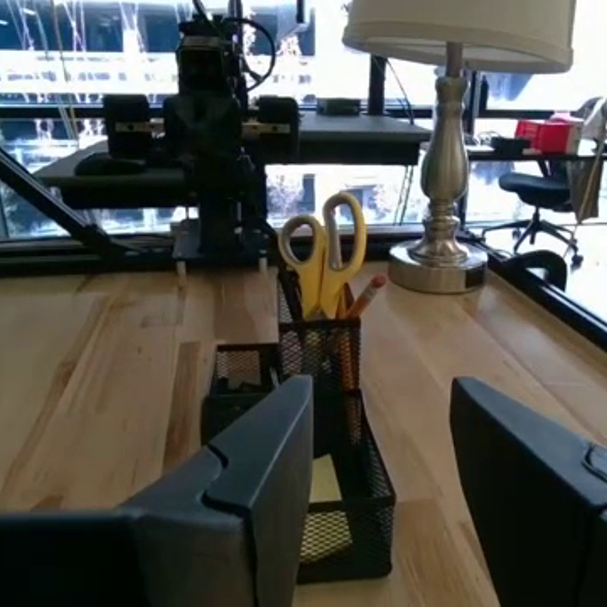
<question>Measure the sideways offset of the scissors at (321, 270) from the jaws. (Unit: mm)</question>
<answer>24 millimeters to the left</answer>
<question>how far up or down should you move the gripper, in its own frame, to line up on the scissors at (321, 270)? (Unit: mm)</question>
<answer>63 millimeters down</answer>
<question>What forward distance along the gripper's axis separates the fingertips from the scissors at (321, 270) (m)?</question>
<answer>About 0.293 meters</answer>
